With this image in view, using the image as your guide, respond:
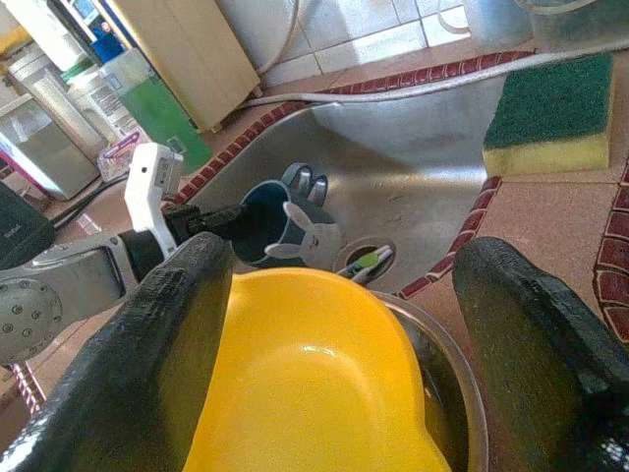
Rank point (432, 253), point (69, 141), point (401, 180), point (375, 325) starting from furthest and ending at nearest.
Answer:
point (69, 141), point (401, 180), point (432, 253), point (375, 325)

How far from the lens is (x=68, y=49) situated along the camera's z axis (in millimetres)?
748

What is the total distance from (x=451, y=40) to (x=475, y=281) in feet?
1.551

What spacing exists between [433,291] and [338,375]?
0.084 m

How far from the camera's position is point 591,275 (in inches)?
7.26

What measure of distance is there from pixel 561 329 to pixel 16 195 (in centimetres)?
77.1

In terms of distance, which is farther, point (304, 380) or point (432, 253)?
point (432, 253)

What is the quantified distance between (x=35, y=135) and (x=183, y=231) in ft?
2.133

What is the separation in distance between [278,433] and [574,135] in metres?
0.223

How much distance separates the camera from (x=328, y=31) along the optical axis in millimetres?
573

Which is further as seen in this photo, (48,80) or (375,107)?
(48,80)

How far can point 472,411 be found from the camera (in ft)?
0.479

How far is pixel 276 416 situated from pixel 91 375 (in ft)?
0.409

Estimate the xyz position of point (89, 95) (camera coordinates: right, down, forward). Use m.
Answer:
(-0.445, -0.266, 0.775)

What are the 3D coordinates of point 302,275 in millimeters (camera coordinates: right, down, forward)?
(-6, 19, 169)

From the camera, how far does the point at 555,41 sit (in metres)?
0.320

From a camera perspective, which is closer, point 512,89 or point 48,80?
point 512,89

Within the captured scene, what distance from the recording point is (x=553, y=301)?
0.225 ft

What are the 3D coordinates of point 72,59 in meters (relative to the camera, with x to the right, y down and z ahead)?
(-0.470, -0.331, 0.760)

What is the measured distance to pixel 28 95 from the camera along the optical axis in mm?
769

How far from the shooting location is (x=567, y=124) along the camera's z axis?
0.767 ft

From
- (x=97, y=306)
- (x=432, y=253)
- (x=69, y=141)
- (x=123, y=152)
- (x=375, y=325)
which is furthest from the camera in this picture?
(x=69, y=141)

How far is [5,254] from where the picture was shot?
594 mm
